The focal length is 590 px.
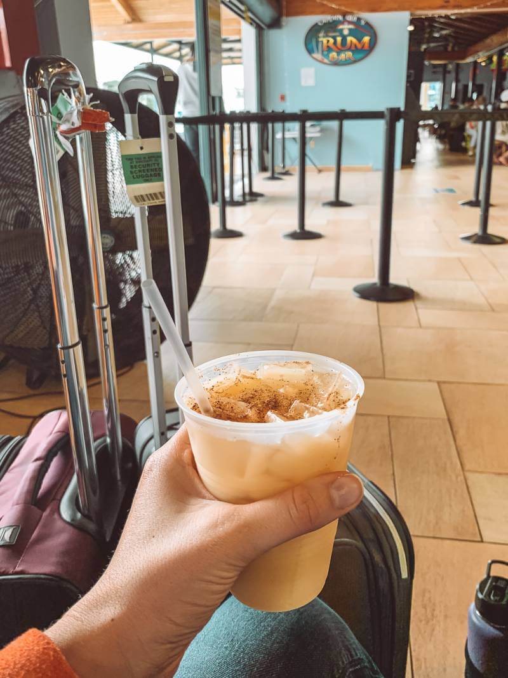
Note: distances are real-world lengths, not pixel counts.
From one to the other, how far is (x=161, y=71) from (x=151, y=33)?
252 inches

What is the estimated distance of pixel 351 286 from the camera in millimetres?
3363

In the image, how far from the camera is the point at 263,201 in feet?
21.4

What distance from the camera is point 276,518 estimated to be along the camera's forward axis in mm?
519

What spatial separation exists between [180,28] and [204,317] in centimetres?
529

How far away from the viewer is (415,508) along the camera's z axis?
1.48 m

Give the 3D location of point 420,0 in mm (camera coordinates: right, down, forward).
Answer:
(2502, -5070, 8812)

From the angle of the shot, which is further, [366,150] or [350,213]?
[366,150]

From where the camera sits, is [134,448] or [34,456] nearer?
[34,456]

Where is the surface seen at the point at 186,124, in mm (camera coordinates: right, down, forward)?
(-381, -1210, 3311)

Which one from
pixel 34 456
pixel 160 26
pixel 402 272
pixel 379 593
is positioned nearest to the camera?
pixel 379 593

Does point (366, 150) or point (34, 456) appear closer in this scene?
point (34, 456)

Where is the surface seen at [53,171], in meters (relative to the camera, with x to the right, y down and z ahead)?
(-0.29, -0.24, 0.86)

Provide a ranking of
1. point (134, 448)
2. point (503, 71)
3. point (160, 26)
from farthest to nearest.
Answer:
1. point (503, 71)
2. point (160, 26)
3. point (134, 448)

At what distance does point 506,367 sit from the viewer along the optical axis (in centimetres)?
229

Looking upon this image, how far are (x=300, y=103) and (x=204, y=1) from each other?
13.9 ft

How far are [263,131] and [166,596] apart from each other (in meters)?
9.11

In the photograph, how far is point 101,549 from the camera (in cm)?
97

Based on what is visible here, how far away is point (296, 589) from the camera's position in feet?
2.10

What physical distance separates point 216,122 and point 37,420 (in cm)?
218

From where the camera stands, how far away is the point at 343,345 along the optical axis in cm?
252

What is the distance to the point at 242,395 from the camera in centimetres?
60

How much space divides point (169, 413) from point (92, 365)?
0.92 metres
